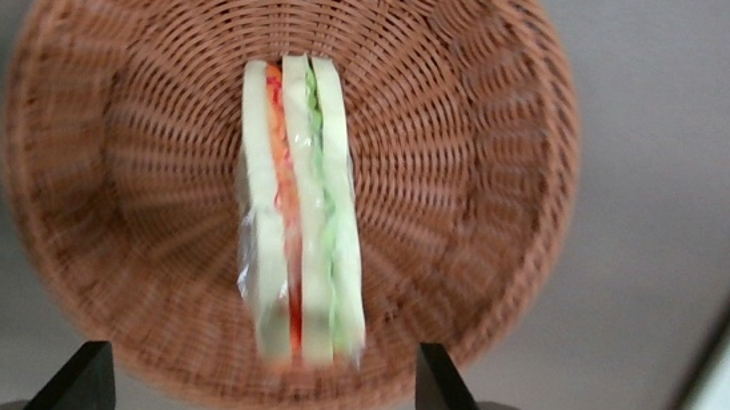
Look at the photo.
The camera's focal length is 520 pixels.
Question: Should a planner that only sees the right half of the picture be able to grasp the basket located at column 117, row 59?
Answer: No

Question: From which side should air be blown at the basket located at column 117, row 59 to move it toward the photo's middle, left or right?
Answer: Left

